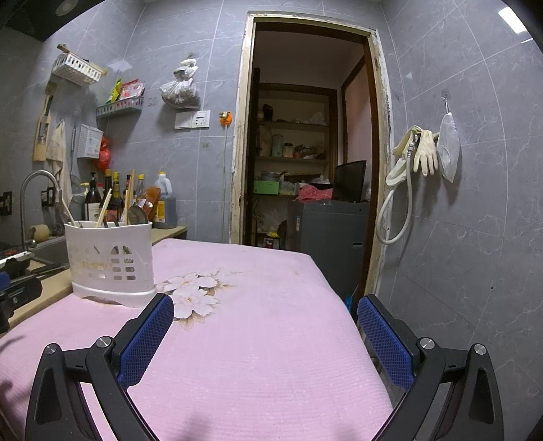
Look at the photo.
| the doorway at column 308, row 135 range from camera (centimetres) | 221 |
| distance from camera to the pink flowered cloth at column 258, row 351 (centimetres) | 22 |
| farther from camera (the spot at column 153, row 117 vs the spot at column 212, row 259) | spot at column 153, row 117 |
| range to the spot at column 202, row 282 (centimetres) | 40 |
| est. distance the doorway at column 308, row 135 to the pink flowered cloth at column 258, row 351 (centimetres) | 229 |
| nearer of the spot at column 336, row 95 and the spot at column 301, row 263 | spot at column 301, row 263 |
